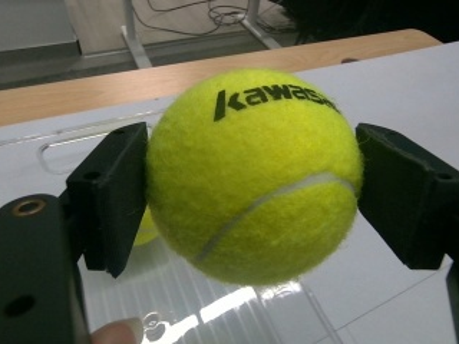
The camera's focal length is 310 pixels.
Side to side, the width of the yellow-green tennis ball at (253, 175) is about 6 cm.
